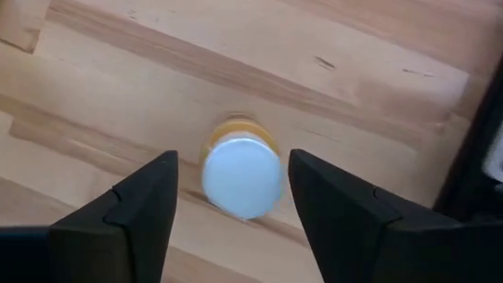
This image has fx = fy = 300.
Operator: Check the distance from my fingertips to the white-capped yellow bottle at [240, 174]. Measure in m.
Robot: 0.012 meters
